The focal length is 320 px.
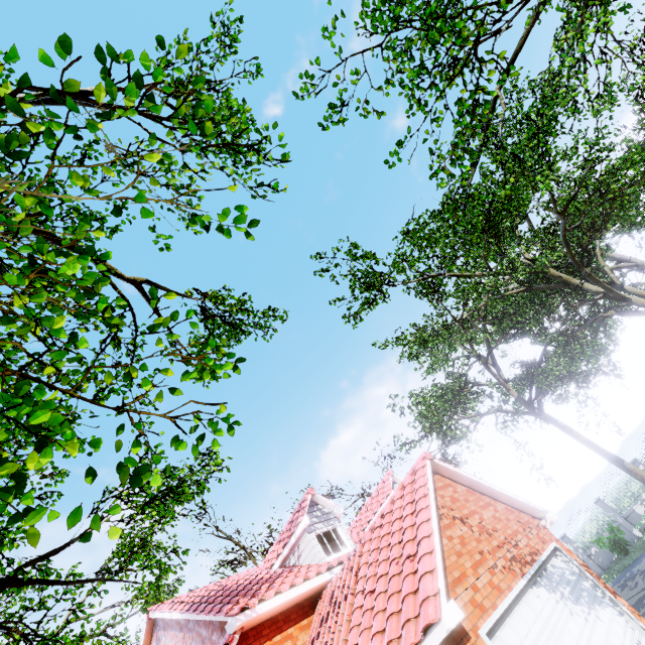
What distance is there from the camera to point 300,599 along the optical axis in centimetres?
1001

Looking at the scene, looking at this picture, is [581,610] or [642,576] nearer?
[581,610]

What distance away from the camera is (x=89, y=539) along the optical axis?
2.34 meters

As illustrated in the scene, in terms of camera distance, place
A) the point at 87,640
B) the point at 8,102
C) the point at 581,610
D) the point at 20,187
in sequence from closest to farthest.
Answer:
the point at 8,102, the point at 20,187, the point at 581,610, the point at 87,640

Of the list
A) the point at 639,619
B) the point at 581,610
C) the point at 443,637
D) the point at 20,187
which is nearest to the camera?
the point at 20,187

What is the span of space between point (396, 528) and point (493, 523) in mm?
2518

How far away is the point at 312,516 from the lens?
13.2 metres

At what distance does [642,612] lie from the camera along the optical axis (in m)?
11.2

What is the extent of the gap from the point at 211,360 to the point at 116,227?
28.0 feet

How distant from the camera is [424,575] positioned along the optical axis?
548cm

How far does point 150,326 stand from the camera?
11.5ft

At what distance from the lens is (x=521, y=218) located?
20766 mm

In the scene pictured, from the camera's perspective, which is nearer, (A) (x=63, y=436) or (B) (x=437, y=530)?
(A) (x=63, y=436)

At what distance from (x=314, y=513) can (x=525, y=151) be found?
1639 cm

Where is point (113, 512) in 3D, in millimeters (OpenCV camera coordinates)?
(-1635, 1485, 2521)

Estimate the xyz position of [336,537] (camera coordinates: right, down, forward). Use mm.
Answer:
(557, 8804, 13195)

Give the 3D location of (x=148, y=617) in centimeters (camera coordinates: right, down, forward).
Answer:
(-643, 1090, 1193)

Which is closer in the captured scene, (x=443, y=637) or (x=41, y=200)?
(x=41, y=200)

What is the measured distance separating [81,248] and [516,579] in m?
9.61

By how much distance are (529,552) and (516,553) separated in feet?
1.90

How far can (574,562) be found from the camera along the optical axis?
8.14 m

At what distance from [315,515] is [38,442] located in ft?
42.7

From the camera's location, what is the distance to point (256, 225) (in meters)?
3.37
